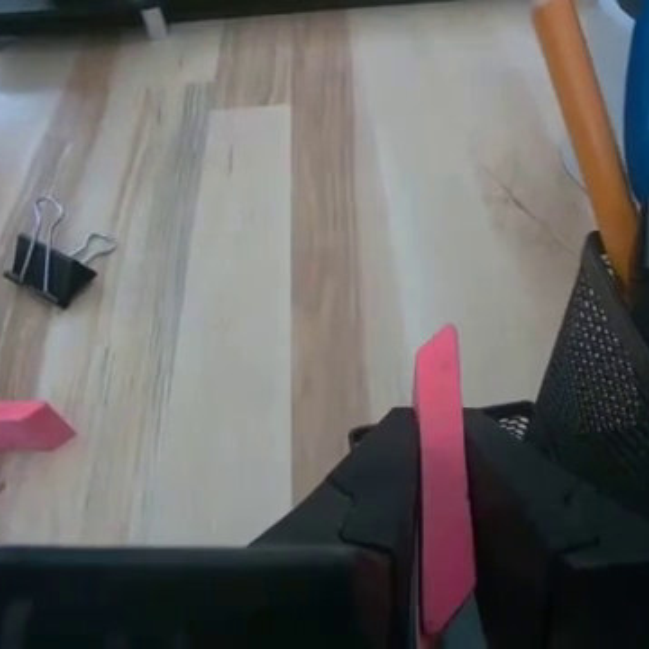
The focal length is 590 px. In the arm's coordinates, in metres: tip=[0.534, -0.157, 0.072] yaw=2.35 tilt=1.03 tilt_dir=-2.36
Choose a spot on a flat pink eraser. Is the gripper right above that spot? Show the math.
Flat pink eraser: at (438, 473)
Going straight down, the gripper lands at: (435, 427)
Offset right in the picture ≈ -0.001 m
Offset up in the picture ≈ -0.015 m
Picture right, in the arm's axes = (cos(yaw), sin(yaw)) = (cos(2.35), sin(2.35)) = (-0.703, 0.711)
Picture up, in the arm's axes = (-sin(yaw), cos(yaw)) = (-0.711, -0.703)
Move = offset right × picture right + offset up × picture up = -0.001 × (-0.703, 0.711) + (-0.015) × (-0.711, -0.703) = (0.011, 0.010) m
Goal = tip + move = (0.534, -0.157) + (0.011, 0.010) = (0.545, -0.147) m
Length of the move = √(0.011² + 0.010²) = 0.015 m
Lined up (within 0.02 m)? 0.015 < 0.02, so yes
